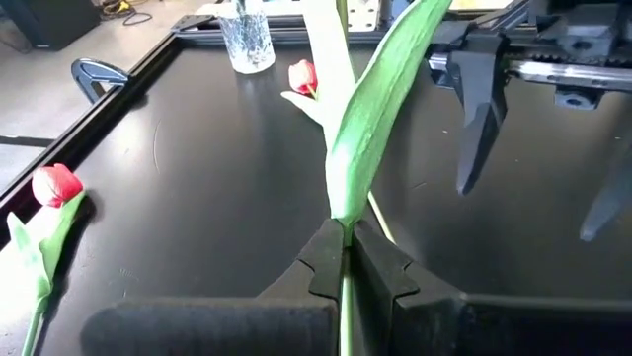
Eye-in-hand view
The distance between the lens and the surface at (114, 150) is 0.371 m.
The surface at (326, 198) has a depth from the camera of 0.292 m.
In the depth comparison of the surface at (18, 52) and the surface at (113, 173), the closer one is the surface at (113, 173).
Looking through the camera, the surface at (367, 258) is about 0.076 m away.
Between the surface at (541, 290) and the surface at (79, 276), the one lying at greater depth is the surface at (79, 276).
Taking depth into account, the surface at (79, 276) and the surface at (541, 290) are 0.355 m apart.
